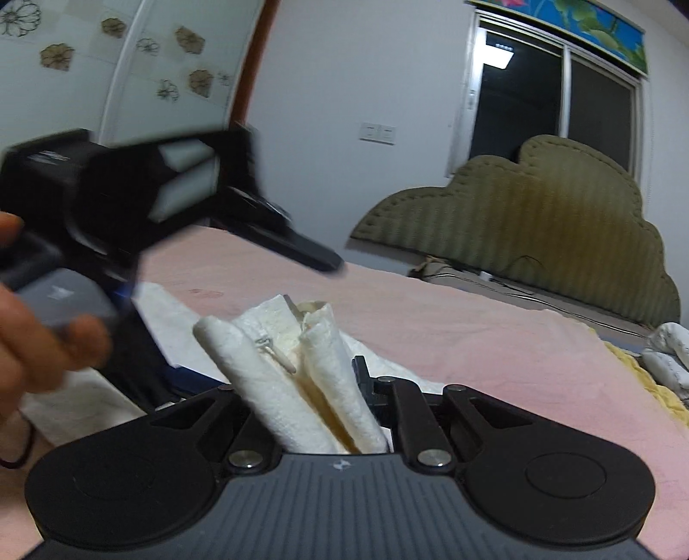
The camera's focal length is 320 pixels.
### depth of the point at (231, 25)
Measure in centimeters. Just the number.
121.2

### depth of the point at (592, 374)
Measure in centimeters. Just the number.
40.6

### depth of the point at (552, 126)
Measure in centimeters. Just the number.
127.7

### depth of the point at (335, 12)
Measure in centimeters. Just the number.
135.9

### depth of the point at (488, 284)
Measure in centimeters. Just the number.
124.0

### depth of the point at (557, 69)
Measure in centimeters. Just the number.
118.1

